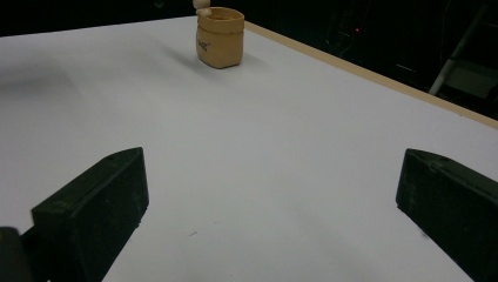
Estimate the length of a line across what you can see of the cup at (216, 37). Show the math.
Physical span ≈ 7.3 cm
Opposite edges: (196, 37), (242, 37)
Apparent span = 242 − 196 = 46 px
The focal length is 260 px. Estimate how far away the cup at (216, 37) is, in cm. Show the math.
Distance from the camera = focal length × physical span / apparent span = 260 × 7.3 / 46 = 41.3 cm
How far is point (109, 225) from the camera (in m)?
0.07
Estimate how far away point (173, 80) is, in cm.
37.7
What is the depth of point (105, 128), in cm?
27.9
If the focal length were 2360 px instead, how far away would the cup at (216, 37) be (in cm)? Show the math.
Distance from the camera = focal length × physical span / apparent span = 2360 × 7.3 / 46 = 374.5 cm
